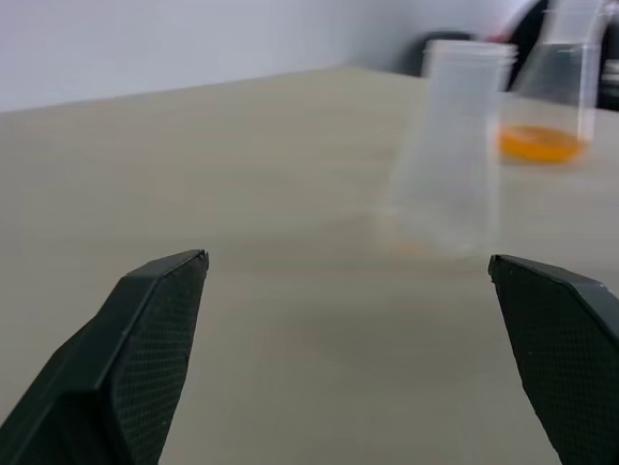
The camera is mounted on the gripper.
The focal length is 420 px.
How far back from the lens is pixel 604,464? Tell me briefly.
Answer: Pixel 604,464 lies at roughly 62 mm from the camera.
need distance pixel 544,266 to pixel 146,281
Tell me briefly.
Answer: Measured in 3D, the distance from pixel 544,266 to pixel 146,281 is 78 mm.
Please report the distance between the lens and pixel 146,281. Tell me briefly.
Answer: Pixel 146,281 is at a depth of 74 mm.
